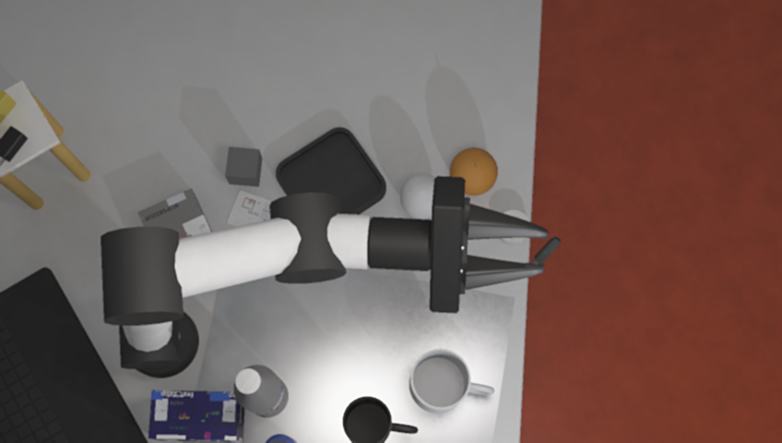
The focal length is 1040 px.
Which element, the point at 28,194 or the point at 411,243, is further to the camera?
the point at 28,194

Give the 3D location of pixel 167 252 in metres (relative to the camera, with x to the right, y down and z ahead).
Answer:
(-0.225, 0.031, 1.047)

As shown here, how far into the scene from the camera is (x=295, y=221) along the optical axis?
114.2 cm

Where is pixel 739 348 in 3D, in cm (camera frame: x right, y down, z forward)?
(71.4, 26.0, 213.8)

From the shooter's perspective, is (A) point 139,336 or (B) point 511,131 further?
(B) point 511,131

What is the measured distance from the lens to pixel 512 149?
5.185 ft

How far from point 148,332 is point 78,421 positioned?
32.4 cm

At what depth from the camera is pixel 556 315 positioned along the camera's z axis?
215.0 cm

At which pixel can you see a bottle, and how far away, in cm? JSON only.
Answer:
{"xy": [261, 391], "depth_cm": 129.8}

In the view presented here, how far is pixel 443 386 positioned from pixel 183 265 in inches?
21.62

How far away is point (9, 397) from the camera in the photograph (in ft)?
4.820

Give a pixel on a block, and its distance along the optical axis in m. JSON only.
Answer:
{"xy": [243, 166], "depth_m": 1.522}

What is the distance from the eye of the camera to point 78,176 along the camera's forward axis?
1.534 m

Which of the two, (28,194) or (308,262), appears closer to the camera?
(308,262)

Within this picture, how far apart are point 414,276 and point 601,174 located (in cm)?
82.8

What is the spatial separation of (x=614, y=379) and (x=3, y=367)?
1197mm

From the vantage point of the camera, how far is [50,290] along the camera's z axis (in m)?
1.508

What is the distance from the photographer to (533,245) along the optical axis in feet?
7.170

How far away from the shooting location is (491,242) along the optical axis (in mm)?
1545
